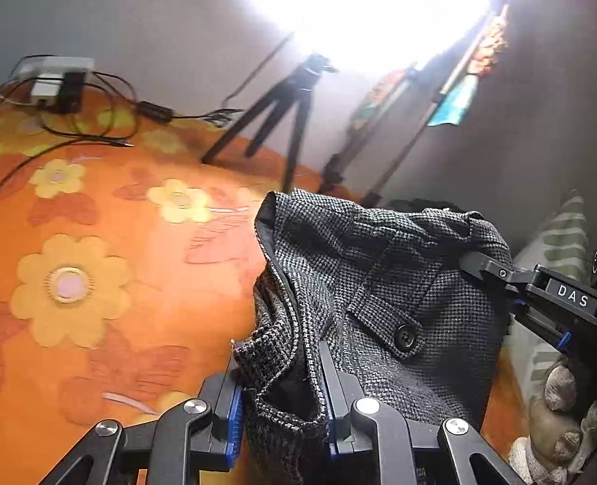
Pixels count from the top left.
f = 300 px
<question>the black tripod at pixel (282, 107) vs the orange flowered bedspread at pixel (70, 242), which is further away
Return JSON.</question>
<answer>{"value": "black tripod"}</answer>
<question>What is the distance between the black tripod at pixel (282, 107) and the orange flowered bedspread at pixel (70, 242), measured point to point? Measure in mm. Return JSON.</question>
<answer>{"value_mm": 285}</answer>
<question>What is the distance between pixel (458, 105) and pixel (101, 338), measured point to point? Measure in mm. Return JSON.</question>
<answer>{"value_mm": 501}</answer>
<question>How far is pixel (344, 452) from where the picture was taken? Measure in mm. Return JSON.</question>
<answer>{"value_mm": 59}</answer>
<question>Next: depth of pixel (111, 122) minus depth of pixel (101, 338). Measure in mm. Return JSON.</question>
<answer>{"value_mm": 176}</answer>
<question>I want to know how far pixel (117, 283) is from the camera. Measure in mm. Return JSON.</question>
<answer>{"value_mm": 195}</answer>
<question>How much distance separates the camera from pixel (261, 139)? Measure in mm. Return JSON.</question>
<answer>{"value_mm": 417}</answer>
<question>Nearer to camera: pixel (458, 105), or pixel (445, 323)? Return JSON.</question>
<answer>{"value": "pixel (445, 323)"}</answer>
